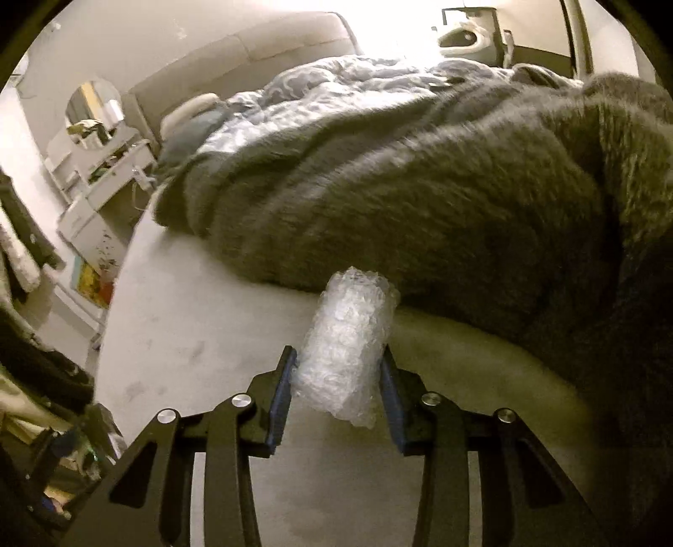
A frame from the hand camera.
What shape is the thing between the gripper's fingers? Roughly cylindrical
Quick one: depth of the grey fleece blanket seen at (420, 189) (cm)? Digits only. 10.1
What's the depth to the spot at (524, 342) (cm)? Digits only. 10.9
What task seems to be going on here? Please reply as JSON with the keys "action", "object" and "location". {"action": "grasping or holding", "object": "bubble-wrapped item", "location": "over a bed"}
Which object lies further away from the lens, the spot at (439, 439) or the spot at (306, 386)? spot at (306, 386)
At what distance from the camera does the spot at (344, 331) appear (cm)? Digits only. 10.7
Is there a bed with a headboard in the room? Yes, there is.
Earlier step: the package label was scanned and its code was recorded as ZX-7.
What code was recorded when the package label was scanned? The recorded code was ZX-7.
